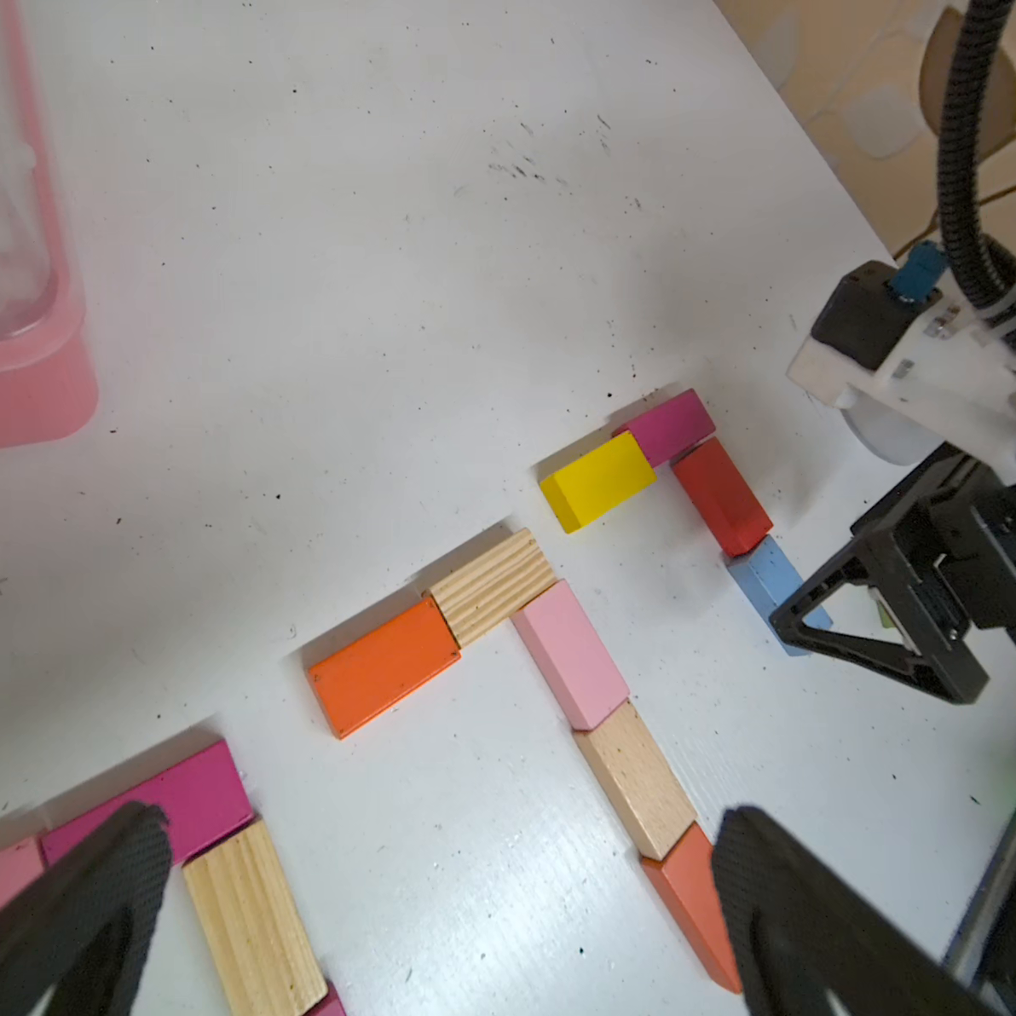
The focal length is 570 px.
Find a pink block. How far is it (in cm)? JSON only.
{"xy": [552, 623], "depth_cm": 26.6}
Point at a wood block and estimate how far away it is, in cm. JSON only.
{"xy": [268, 967], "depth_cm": 19.3}
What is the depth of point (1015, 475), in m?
0.211
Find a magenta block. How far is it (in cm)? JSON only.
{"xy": [200, 793], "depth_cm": 20.0}
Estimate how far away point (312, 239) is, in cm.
30.2
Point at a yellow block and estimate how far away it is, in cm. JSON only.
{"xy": [592, 484], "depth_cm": 29.7}
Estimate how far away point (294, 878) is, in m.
0.215
